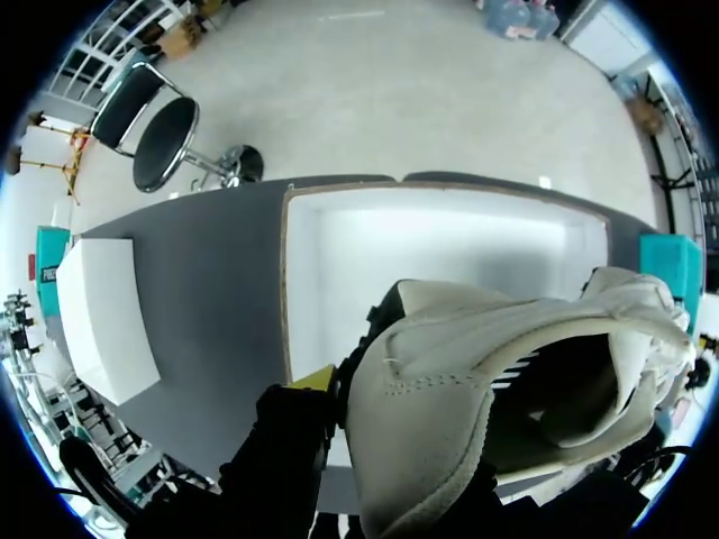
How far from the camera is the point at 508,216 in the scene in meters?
0.260

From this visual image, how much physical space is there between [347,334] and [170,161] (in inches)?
30.27

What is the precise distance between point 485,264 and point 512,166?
3.604 ft

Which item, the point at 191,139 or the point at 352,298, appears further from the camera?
the point at 191,139

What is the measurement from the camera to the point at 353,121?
1013 mm

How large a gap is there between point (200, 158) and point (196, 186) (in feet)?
1.174

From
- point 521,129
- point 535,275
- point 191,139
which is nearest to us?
point 535,275

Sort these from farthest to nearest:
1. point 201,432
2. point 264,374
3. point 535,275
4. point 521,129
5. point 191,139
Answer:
point 521,129
point 191,139
point 201,432
point 264,374
point 535,275

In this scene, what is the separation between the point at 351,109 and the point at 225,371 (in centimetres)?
123.5

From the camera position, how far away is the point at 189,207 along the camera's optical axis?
29.6cm

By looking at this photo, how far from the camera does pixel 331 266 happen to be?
290 millimetres

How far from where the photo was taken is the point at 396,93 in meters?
0.976

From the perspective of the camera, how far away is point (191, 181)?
1079mm

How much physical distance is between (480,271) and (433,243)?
7.4cm

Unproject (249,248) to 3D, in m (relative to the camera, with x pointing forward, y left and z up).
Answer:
(0.293, 0.147, 0.036)

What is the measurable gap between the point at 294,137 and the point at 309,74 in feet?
1.526

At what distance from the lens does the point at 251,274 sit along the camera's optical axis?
297 millimetres

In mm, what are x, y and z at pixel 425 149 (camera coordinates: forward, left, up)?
(1003, -315, 608)

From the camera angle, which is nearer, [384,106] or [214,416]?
[214,416]

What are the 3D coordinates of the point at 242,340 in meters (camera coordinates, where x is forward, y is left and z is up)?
(0.308, 0.172, -0.095)

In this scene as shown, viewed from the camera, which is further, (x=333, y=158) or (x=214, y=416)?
(x=333, y=158)

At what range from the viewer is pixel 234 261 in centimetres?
29.7

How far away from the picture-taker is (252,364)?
0.310 metres
